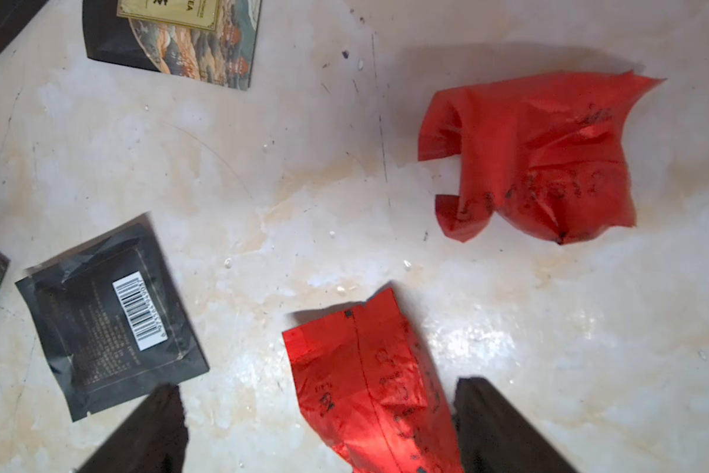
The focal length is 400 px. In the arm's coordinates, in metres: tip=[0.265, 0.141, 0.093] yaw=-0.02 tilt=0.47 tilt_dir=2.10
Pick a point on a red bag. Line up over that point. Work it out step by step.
Red bag: pixel (366, 382)
Going straight down, the gripper lands at: (365, 297)
Gap right in the picture ≈ 0.004 m
Gap up in the picture ≈ -0.026 m
Picture right, in the arm's axes = (cos(yaw), sin(yaw)) = (cos(-0.02), sin(-0.02)) = (1.000, -0.020)
Picture up, in the arm's axes = (-sin(yaw), cos(yaw)) = (0.020, 1.000)
Move = gap right × picture right + gap up × picture up = 0.004 × (1.000, -0.020) + (-0.026) × (0.020, 1.000) = (0.003, -0.026) m
New position = tip + move = (0.265, 0.141) + (0.003, -0.026) = (0.268, 0.115) m
Distance to move = √(0.003² + (-0.026)²) = 0.026 m
Lined up to begin with (within 0.02 m)? 0.026 ≥ 0.02, so no
